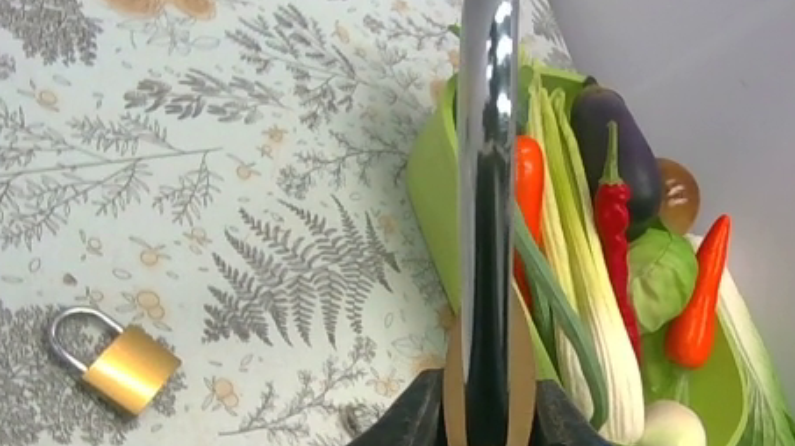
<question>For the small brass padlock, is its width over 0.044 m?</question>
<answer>no</answer>
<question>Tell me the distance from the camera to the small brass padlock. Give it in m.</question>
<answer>0.328</answer>
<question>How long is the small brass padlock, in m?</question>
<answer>0.058</answer>
